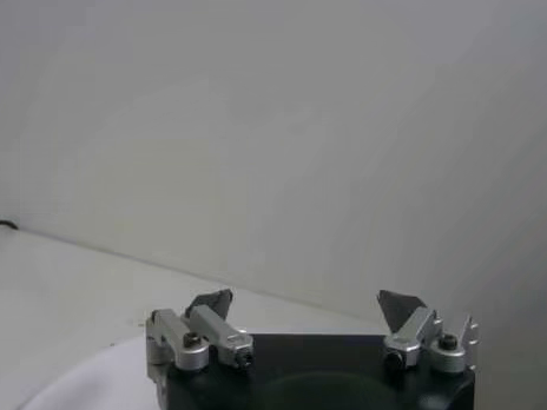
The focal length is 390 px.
Question: Estimate the distance from the camera to the spot at pixel (349, 189). I need it in inches. No need to be exact. Say it as you would aloud.
Answer: Twenty inches

Question: What's the camera depth reading for the spot at pixel (229, 401) in inches? No need to be exact. Say it as you would aloud.
Answer: Five inches

Question: does the camera sit more than 43 inches from the spot at pixel (488, 40)
Yes or no?
Answer: No

